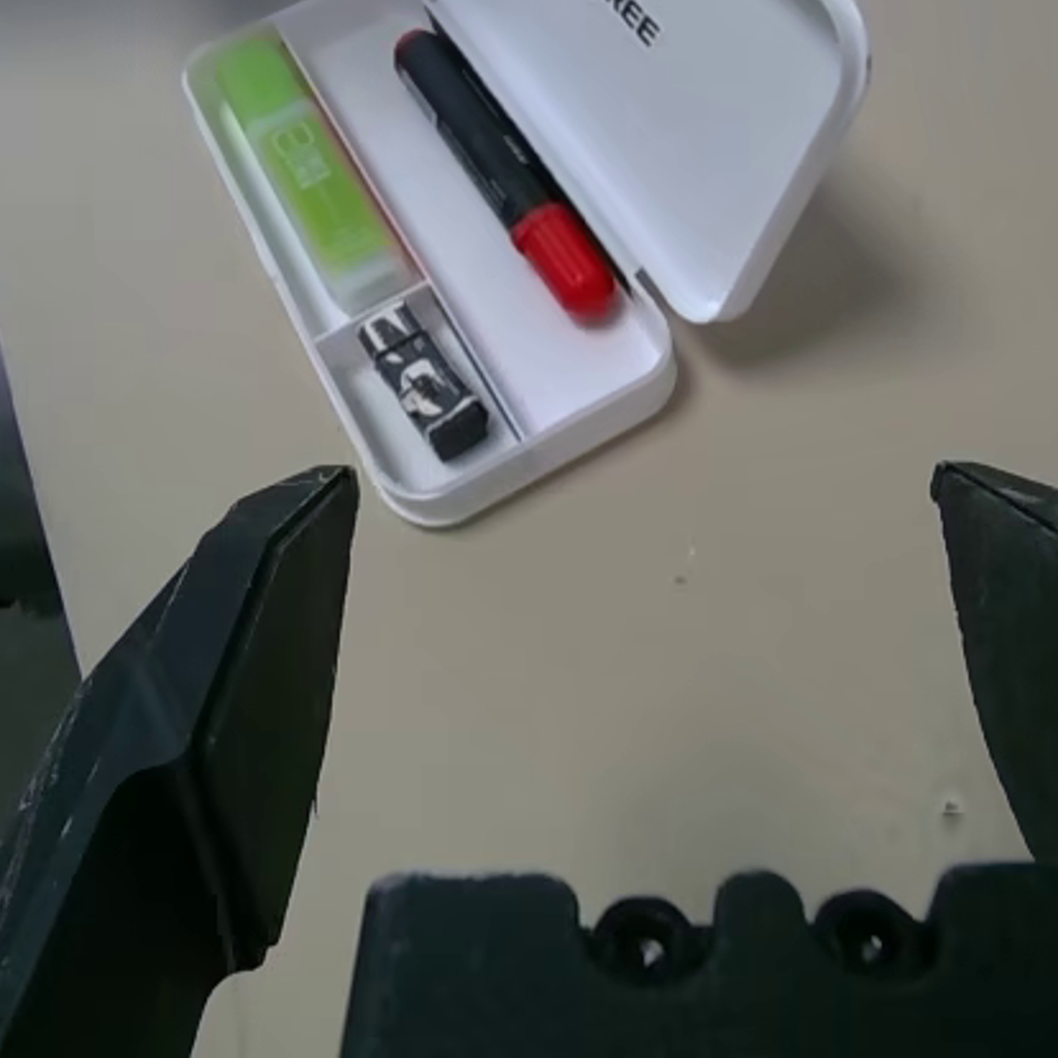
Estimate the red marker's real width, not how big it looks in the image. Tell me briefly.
Around 2.0 cm, I'd say.
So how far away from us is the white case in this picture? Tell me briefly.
Roughly 25.4 cm.
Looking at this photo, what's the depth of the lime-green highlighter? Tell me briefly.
About 29.6 cm.
